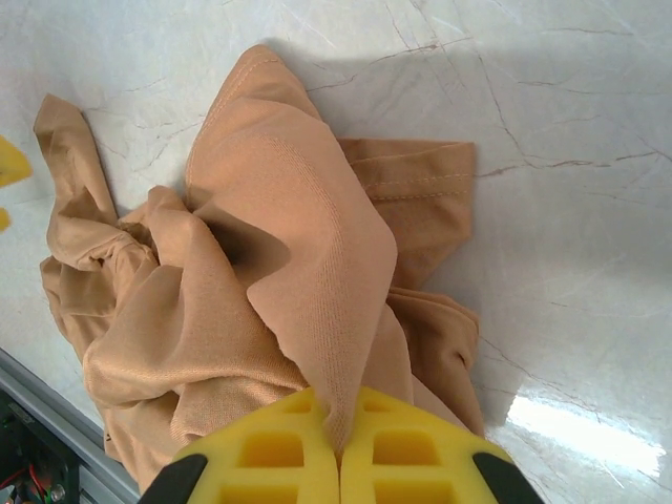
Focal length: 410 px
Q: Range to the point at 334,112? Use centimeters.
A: Close to 18.2 centimeters.
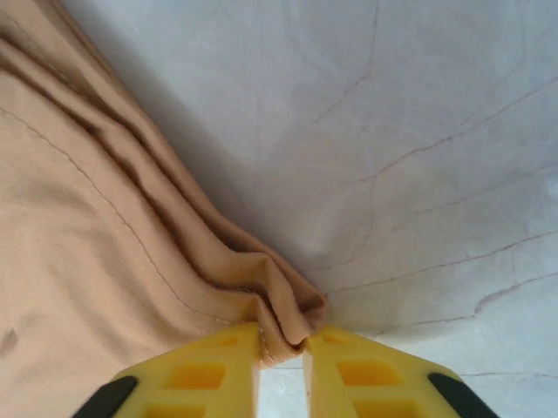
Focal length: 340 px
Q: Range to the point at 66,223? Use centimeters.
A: Close to 9.2 centimeters.
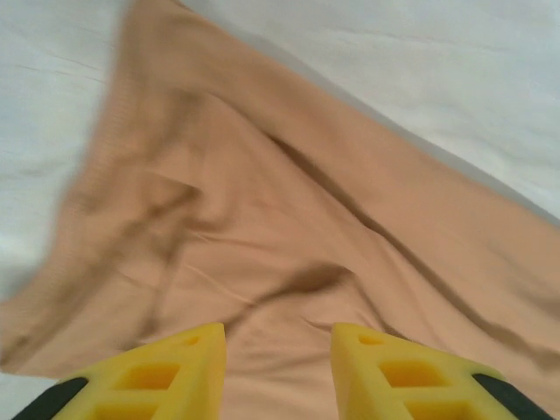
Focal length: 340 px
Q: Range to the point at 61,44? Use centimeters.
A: Close to 15.7 centimeters.
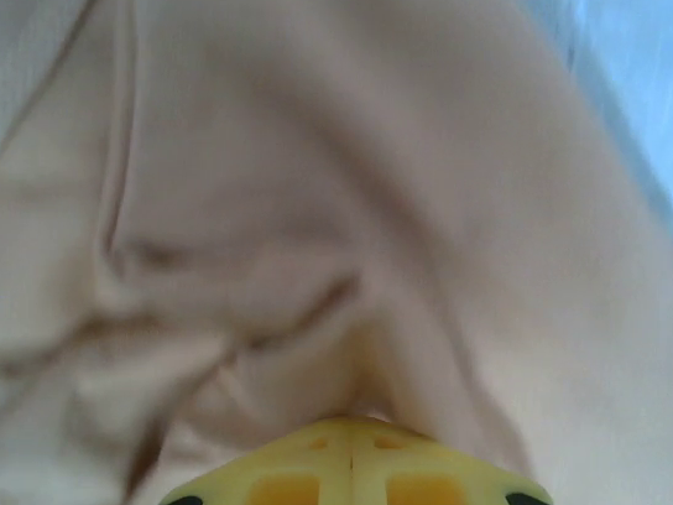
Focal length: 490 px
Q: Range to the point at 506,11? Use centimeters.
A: Close to 8.0 centimeters.
